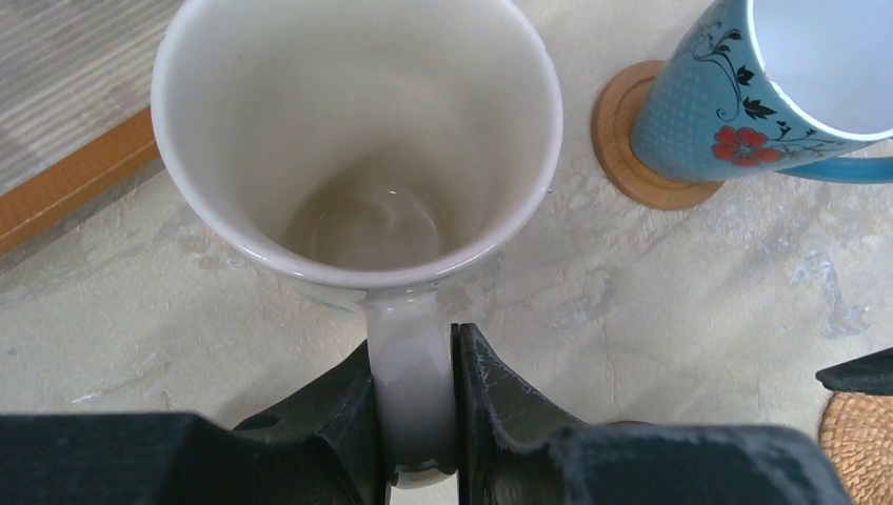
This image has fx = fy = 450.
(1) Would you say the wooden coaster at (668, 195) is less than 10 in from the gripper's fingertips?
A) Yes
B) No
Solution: A)
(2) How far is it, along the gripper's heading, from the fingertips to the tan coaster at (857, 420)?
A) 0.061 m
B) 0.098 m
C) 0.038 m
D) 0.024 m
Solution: D)
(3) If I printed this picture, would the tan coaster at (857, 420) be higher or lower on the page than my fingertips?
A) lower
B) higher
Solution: A)
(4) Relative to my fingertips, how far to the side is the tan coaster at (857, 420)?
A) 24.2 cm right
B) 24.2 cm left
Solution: A)
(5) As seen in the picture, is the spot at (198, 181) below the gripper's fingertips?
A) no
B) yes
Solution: A)
